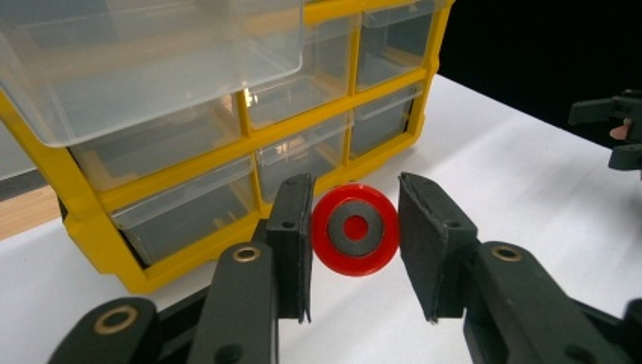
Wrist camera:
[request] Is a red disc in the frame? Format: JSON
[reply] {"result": true}
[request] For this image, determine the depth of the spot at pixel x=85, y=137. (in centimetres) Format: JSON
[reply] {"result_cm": 12.4}
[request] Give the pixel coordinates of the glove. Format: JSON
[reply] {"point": null}
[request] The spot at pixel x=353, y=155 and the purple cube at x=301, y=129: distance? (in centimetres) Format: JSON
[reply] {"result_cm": null}
